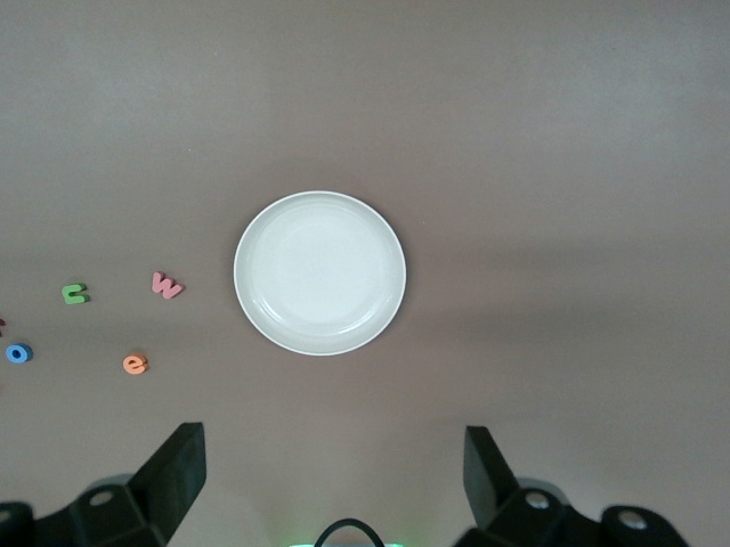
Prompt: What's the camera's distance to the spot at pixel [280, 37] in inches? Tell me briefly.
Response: Roughly 18.2 in from the viewpoint.

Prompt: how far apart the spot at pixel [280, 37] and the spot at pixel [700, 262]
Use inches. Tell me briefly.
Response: roughly 22.1 in

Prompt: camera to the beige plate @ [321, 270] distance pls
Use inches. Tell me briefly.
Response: I'd estimate 20.8 in.

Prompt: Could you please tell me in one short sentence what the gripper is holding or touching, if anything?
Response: The gripper does not appear to be holding anything.

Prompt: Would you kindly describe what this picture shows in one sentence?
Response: A round white plate sits on a plain greyish-brown surface with a few small colourful letter shapes to its left, and black gripper fingers are visible along the bottom edge.

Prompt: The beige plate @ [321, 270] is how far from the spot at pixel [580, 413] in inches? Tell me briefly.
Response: About 15.6 in apart.

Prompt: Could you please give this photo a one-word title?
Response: Tabletop

